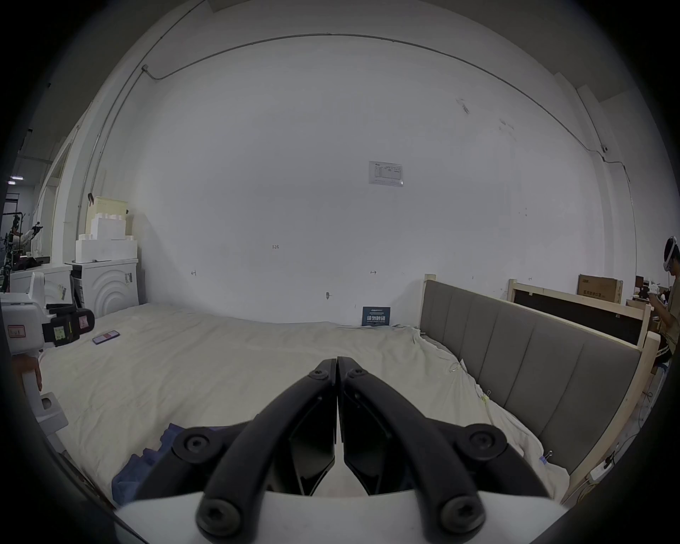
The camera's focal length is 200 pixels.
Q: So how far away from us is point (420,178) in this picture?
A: Roughly 1.189 m from the viewpoint.
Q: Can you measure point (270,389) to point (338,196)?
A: 1.080 m or so.
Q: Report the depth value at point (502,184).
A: Roughly 1.191 m.
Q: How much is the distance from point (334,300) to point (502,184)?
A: Just about 1.631 m.
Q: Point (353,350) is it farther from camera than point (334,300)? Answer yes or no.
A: no
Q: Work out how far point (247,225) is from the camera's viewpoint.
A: I'd estimate 1.191 m.
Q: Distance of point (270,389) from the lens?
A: It's roughly 0.540 m from the lens.
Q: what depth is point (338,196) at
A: 1.191 m, roughly.
